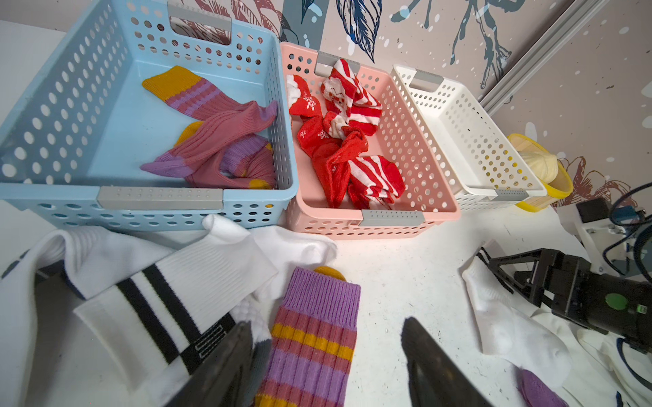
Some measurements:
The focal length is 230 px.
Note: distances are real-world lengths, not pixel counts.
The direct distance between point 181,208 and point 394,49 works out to 565 mm.
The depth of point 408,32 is 517 mm.
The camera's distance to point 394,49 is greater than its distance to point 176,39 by 205 mm.
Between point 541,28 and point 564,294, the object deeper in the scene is point 541,28.
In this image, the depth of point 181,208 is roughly 182 mm.
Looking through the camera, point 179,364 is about 179 mm away.
